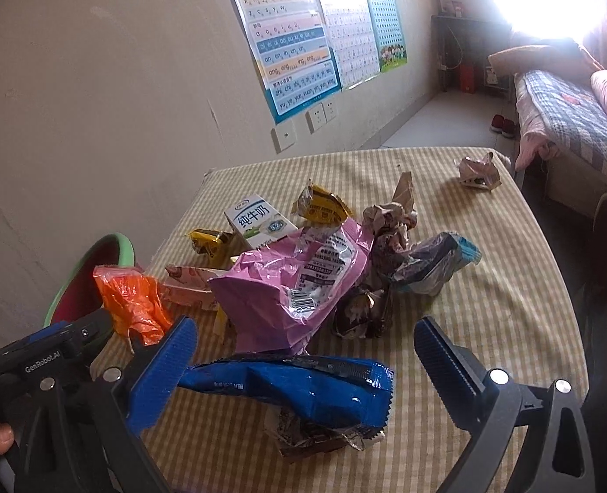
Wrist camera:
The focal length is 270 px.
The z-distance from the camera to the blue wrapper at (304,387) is 0.12 meters.
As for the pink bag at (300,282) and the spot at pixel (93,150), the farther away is the spot at pixel (93,150).
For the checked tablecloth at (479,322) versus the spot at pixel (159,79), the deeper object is the spot at pixel (159,79).
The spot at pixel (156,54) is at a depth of 0.45 meters.
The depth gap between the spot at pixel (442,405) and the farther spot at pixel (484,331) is 0.03 meters.
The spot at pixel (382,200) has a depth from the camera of 0.34 meters.
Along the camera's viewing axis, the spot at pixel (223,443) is 0.18 meters out.
